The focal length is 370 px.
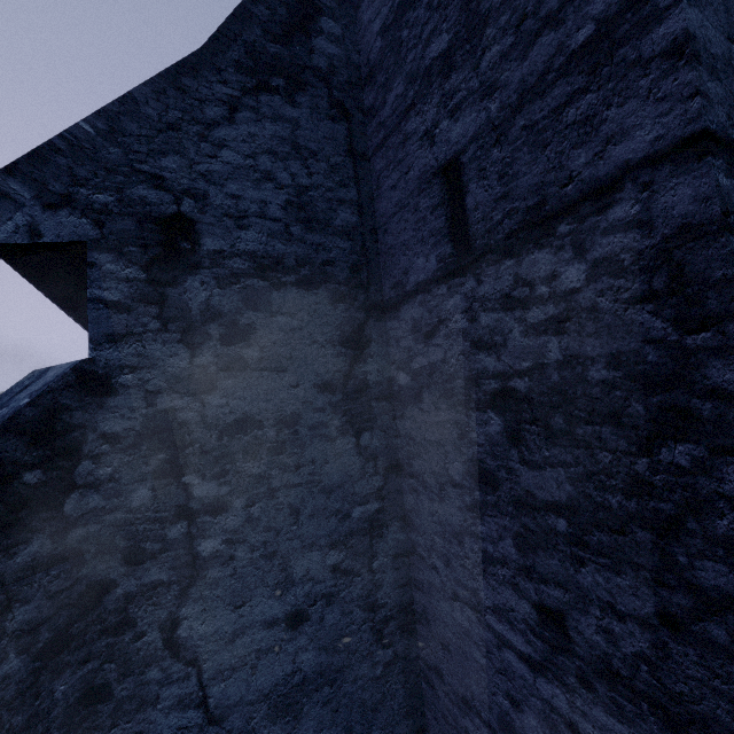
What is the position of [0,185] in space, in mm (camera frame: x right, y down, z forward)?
(-2401, -1191, 2404)

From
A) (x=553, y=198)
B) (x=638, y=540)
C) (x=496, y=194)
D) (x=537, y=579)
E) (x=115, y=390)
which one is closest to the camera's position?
(x=638, y=540)

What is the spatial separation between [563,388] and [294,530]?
2.30 metres

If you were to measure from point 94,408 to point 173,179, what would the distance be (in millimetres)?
1840

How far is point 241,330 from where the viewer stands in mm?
3000

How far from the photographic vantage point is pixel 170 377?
8.93 ft

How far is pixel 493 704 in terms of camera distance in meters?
2.55

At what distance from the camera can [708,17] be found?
160cm

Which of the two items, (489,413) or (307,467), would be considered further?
(307,467)

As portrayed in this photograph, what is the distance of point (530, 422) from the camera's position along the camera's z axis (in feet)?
7.20

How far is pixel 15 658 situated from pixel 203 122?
3.83m

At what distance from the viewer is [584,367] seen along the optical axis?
1894 mm

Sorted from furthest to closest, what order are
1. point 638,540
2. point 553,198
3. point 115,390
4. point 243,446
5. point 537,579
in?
point 243,446 → point 115,390 → point 537,579 → point 553,198 → point 638,540

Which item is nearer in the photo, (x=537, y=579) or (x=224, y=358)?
(x=537, y=579)

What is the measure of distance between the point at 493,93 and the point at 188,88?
2.45m

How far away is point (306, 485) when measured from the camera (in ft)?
10.2

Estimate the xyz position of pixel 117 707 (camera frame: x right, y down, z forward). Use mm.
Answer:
(-1604, 2186, 2359)

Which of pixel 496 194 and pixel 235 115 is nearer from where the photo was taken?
pixel 496 194

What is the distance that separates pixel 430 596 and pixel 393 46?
193 inches

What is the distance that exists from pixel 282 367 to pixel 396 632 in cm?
256

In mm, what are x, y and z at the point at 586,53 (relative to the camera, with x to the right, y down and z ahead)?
(1091, -1558, 1823)

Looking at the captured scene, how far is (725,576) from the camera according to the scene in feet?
4.70

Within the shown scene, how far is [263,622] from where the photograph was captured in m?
2.81
